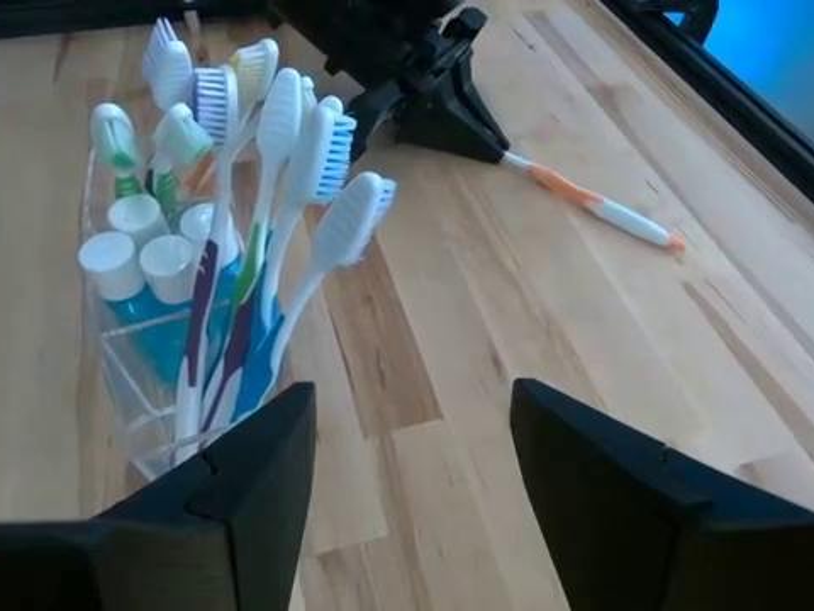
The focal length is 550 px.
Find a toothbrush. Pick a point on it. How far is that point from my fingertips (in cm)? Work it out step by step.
Where the fingertips would meet: pixel (424, 399), depth ≈ 10.9 cm
Toothbrush: pixel (614, 213), depth ≈ 37.5 cm
Ahead = object depth - fingertip depth = 37.5 - 10.9 = 26.6 cm
Right of the fingertips ≈ 15.7 cm
Down from the fingertips ≈ -8.2 cm
Straight-line distance = √(ahead² + right² + down²) = √(26.6² + 15.7² + (-8.2)²) = 32.0 cm
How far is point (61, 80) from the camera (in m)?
0.456
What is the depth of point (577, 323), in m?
0.326
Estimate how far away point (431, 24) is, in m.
0.380
